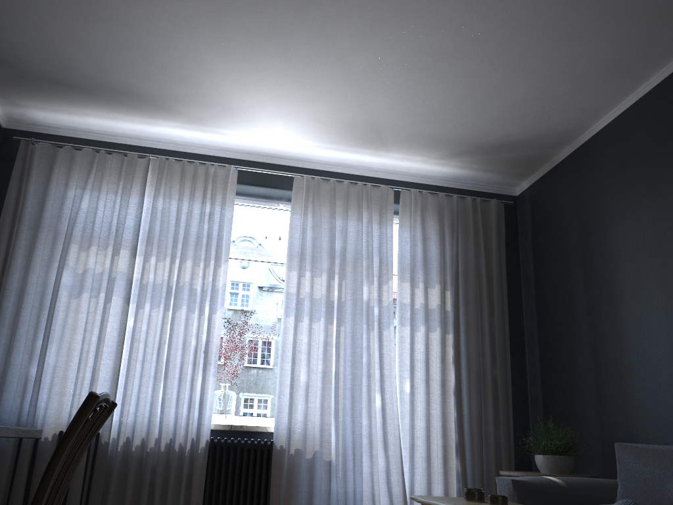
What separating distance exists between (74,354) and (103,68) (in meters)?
1.92

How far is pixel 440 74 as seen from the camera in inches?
146

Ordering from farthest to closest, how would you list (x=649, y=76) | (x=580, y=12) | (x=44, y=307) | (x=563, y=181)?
(x=563, y=181) > (x=44, y=307) > (x=649, y=76) > (x=580, y=12)

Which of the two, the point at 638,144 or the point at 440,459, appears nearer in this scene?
the point at 638,144

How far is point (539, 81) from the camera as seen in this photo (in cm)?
374

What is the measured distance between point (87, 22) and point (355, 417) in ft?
10.0

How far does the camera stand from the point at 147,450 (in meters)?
3.83

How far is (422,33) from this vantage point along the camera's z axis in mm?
3358

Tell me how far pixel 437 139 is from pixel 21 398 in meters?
3.44

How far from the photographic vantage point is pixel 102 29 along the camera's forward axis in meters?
3.44

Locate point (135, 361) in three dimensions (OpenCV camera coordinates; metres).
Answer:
(-1.37, 0.68, 3.98)

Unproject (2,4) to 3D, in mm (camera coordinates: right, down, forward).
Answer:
(-1877, -1442, 3273)

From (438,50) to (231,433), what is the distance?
115 inches

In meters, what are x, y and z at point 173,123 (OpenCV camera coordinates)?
(-1.23, -1.05, 4.42)

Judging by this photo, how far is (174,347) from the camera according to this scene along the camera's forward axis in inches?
160

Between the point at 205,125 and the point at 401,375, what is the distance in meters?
2.40

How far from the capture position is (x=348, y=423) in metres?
4.19

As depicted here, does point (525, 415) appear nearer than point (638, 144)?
No

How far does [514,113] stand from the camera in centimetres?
410

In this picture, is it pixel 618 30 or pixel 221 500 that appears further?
pixel 221 500

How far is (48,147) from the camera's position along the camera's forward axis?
4313 mm

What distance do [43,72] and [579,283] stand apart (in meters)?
3.98

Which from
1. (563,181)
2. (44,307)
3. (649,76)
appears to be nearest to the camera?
(649,76)
